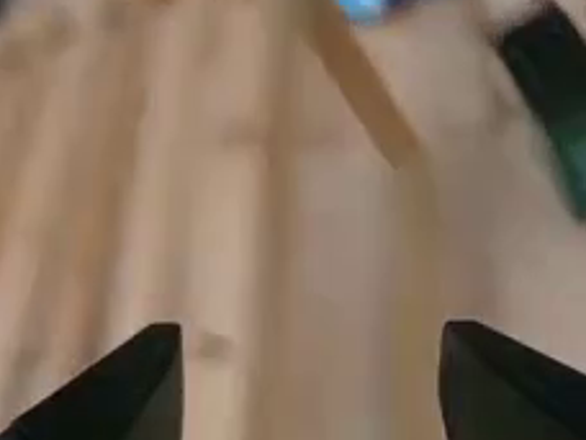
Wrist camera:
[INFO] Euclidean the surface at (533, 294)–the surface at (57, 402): 34 centimetres.
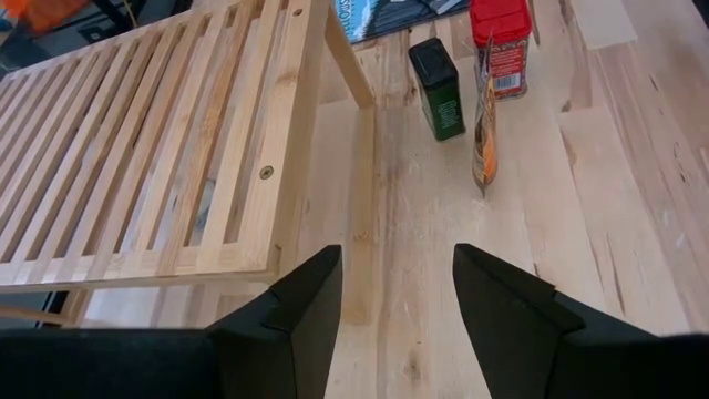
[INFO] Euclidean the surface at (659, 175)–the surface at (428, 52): 23 centimetres.
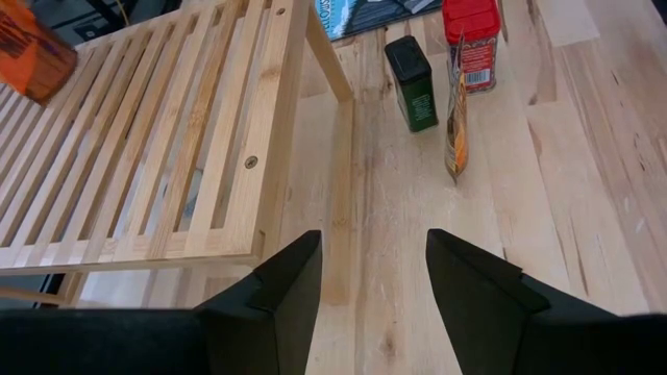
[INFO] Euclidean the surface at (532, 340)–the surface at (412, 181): 31 centimetres.
